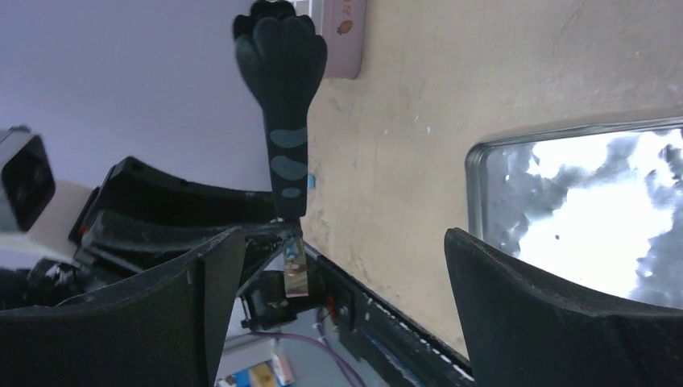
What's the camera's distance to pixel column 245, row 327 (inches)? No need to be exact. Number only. 21
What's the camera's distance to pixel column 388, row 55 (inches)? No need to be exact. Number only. 15
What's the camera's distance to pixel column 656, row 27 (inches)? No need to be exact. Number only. 8
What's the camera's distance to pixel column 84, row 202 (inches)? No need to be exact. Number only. 9
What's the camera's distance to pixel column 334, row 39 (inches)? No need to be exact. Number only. 16
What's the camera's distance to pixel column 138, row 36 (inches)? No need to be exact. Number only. 25
